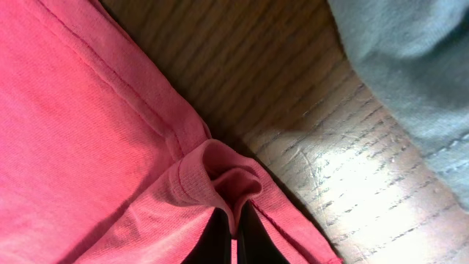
Input: Compute the distance between the fingertips and the light-blue cloth garment at <404, 36>. Round it.
Output: 8 cm
Input: hmm, the coral-red soft cloth T-shirt at <119, 175>... left of my hand or right?
Output: left
Input: Vertically, in the gripper's view, how far is the coral-red soft cloth T-shirt at <119, 175> from the jaws' center line? Round it.
Output: up 1 cm
